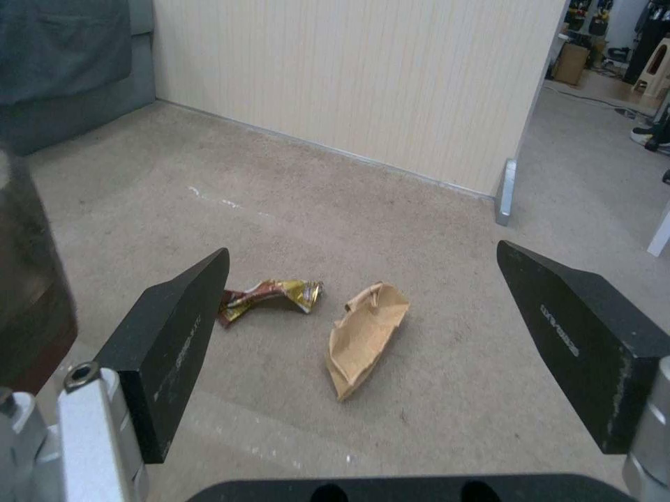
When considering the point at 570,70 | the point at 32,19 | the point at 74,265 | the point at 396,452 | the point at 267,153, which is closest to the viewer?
the point at 396,452

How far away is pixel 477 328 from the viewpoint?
687mm

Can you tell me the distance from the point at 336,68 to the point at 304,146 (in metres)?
0.222

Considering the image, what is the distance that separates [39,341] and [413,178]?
1035 mm

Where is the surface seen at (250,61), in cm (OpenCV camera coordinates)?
(-28.8, -49.0, 115.3)

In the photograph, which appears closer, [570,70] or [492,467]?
[492,467]

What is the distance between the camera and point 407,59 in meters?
1.039

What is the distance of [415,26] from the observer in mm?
1001

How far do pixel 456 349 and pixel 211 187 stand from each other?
0.672 metres

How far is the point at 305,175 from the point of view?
3.406 feet

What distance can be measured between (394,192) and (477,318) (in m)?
0.443

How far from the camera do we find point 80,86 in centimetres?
91.3

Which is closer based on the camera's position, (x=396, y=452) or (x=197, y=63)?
(x=396, y=452)

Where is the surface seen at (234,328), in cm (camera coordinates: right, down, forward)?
(-17.5, 9.9, 58.6)

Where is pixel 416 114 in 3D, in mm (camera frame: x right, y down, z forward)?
(262, -333, 1091)

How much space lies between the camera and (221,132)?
1166 millimetres

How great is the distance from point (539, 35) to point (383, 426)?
927 millimetres

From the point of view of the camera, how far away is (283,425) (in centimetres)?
47.8

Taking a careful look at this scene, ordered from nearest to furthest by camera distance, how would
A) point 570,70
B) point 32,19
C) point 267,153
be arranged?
point 32,19 → point 267,153 → point 570,70

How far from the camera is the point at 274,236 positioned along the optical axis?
0.795 m

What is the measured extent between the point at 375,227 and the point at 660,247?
0.899m

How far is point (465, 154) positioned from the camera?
1.102 meters

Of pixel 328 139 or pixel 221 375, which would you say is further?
pixel 328 139
